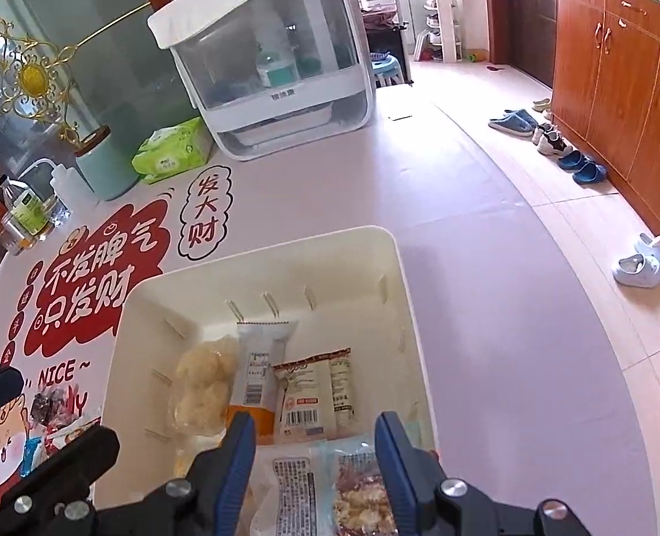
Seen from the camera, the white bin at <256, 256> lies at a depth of 28 centimeters.
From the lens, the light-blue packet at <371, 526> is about 15 centimeters away.
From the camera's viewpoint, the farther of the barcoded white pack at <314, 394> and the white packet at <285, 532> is the barcoded white pack.
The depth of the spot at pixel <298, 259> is 28 centimeters.
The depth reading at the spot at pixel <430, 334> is 29 centimeters.
